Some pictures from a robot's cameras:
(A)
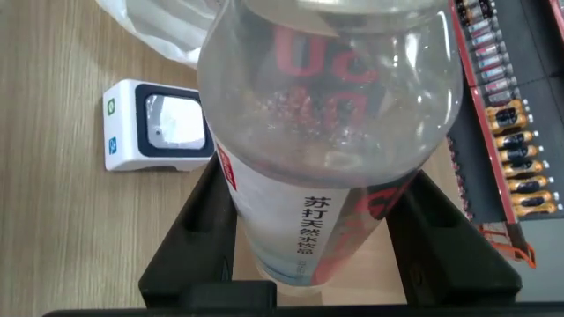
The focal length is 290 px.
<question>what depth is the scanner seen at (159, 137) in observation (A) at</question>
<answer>12.6 in</answer>
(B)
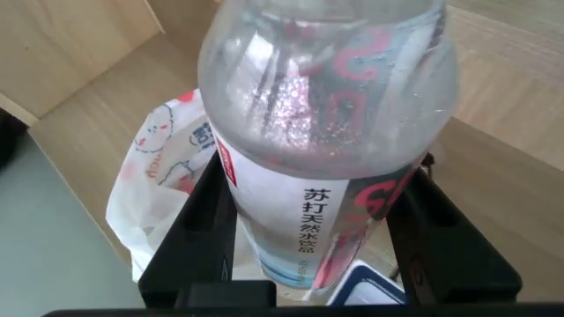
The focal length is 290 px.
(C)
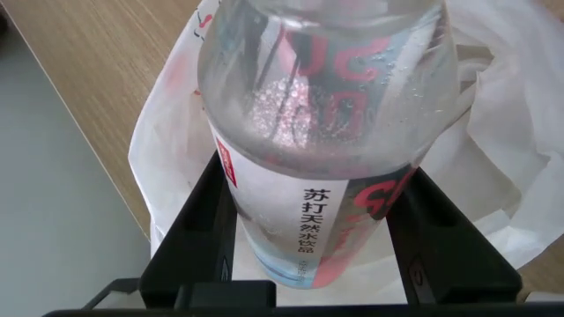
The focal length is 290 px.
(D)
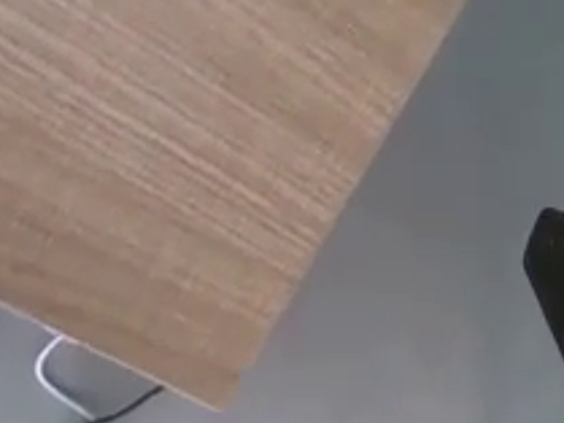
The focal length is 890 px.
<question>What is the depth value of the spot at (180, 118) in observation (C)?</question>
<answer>7.5 in</answer>
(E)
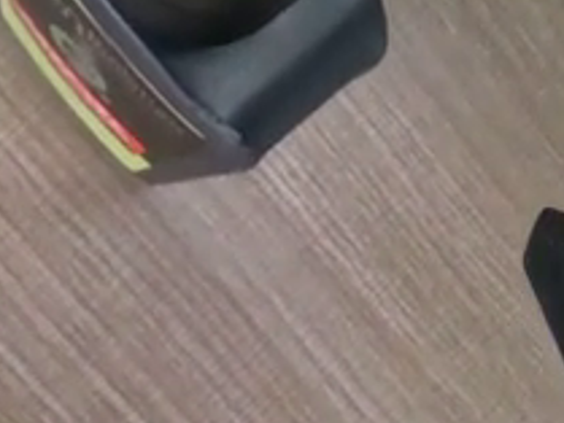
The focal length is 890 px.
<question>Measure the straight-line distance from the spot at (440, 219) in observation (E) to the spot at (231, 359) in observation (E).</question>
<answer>2.9 in</answer>
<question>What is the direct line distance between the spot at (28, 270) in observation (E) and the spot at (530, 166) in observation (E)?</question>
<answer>5.9 in</answer>
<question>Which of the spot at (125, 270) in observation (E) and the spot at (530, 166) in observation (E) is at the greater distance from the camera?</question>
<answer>The spot at (530, 166) in observation (E)</answer>
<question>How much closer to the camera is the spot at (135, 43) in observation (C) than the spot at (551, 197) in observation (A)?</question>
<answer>46.1 in</answer>
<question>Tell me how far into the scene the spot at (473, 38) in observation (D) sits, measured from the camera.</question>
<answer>50.8 in</answer>
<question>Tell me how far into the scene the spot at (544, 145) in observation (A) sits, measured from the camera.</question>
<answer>60.3 in</answer>
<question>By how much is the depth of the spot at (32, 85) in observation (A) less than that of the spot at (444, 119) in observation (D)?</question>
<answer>39.4 in</answer>
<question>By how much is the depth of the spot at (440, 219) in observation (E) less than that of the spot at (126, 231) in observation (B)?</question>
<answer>2.1 in</answer>
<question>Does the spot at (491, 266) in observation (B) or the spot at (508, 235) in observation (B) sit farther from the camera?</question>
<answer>The spot at (508, 235) in observation (B)</answer>
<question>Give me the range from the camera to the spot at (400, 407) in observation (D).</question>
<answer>52.7 in</answer>
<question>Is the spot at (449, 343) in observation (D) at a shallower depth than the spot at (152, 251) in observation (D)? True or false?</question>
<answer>False</answer>
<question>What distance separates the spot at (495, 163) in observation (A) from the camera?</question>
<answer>63.8 in</answer>
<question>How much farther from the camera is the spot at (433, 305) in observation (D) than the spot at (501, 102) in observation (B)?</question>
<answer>38.4 in</answer>
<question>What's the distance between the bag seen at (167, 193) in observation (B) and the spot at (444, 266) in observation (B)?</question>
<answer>15.1 in</answer>
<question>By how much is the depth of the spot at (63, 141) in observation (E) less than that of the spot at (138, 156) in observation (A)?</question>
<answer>2.8 in</answer>
